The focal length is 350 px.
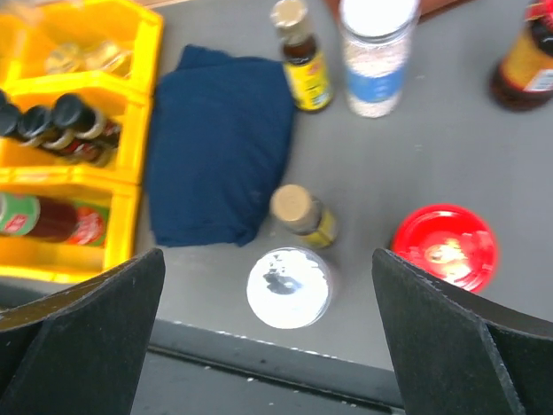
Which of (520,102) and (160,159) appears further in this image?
(160,159)

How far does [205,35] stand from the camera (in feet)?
1.604

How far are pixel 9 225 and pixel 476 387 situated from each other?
14.91 inches

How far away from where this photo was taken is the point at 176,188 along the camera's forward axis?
15.95 inches

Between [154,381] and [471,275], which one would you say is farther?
[154,381]

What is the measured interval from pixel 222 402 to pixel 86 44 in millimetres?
534

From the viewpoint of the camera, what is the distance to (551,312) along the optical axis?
1.068 feet

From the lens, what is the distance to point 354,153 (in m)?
0.403

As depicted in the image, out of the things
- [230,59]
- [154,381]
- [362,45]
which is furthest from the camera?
[230,59]

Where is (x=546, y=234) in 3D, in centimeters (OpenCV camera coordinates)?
(26.7, 2.7, 33.9)

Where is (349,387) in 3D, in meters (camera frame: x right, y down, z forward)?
(0.079, 0.194, 0.372)

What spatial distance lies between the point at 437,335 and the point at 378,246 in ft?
0.965

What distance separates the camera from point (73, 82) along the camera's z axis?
42.9cm

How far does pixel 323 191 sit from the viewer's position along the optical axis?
0.404 m

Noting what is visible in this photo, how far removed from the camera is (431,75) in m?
0.398

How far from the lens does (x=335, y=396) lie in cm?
36.3

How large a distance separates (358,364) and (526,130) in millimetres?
303

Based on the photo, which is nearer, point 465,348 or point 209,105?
point 465,348

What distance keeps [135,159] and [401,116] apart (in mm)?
327

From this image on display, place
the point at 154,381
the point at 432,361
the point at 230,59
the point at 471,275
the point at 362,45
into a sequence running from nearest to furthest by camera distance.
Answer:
the point at 432,361
the point at 471,275
the point at 362,45
the point at 154,381
the point at 230,59

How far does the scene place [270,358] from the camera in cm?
39.9

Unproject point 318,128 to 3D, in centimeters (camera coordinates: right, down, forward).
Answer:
(5.1, -9.6, 42.0)

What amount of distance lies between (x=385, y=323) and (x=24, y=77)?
1.803 ft
